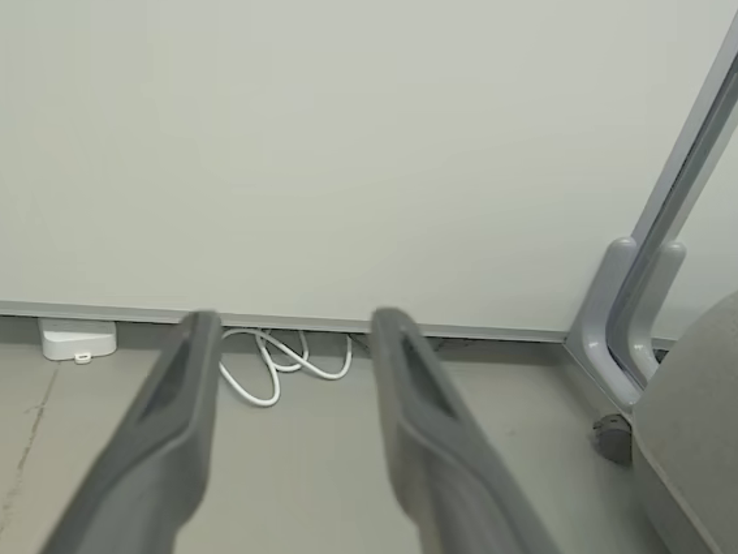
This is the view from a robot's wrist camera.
- From where the camera is, is pixel (296, 542) the more distant one compared to pixel (549, 336)? Write 1 for yes and 0 for no.
- 0
- As seen in the photo, which lies farther from the camera: pixel (661, 68) or pixel (697, 368)?
- I'd go with pixel (661, 68).
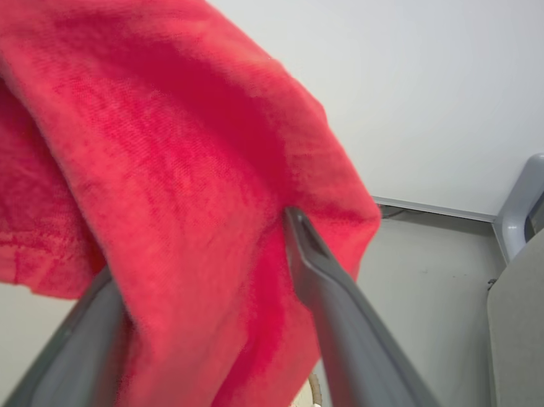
- From where the camera is, is pixel (369, 287) the more distant one compared to pixel (462, 49)? Write 1 for yes and 0 for no.
- 1
- As seen in the photo, which lies farther from the camera: pixel (531, 174) or pixel (543, 320)?
- I'd go with pixel (531, 174).
